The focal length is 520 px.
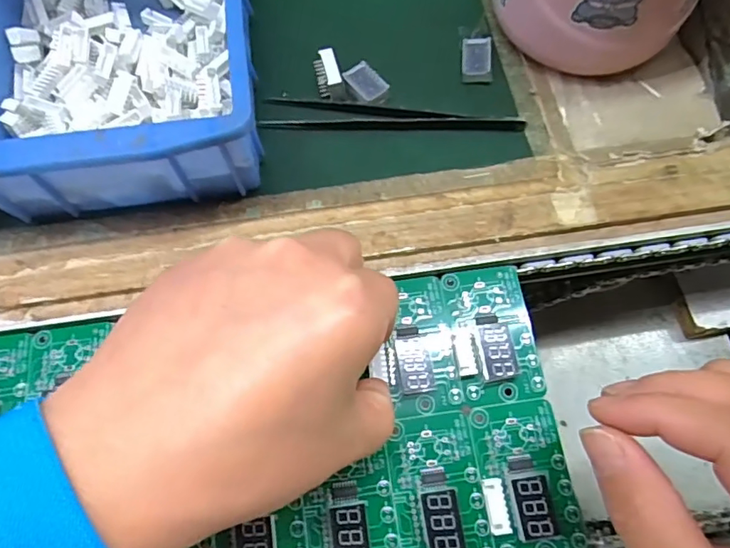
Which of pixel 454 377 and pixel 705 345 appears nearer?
pixel 454 377

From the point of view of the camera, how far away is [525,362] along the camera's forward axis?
0.765 ft

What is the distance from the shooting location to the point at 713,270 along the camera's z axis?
0.339 m

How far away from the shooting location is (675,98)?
0.895 ft

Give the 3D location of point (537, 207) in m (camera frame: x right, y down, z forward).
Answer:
(0.082, -0.032, 0.249)

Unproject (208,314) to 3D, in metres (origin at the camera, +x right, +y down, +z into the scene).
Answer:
(-0.042, 0.011, 0.140)

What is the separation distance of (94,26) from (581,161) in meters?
0.258

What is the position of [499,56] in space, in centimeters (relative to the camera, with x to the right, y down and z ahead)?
(7.3, -11.8, 28.3)

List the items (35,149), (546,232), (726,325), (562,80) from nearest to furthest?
(35,149) < (546,232) < (562,80) < (726,325)

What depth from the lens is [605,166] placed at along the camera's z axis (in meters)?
0.257

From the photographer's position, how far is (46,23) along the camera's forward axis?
0.900 feet

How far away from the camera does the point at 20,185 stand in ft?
0.744

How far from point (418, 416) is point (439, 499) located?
0.111 feet

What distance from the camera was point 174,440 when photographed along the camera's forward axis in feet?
0.406

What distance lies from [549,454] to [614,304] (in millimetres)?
173

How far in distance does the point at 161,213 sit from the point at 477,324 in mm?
158

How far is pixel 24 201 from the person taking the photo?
234 mm

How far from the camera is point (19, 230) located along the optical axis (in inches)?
9.75

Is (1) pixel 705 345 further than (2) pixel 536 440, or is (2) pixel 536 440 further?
(1) pixel 705 345

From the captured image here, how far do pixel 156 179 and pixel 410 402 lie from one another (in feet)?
0.489

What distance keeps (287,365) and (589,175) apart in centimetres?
19.0

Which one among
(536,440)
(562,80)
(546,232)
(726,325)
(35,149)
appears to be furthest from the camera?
(726,325)

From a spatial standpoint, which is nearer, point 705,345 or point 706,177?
point 706,177
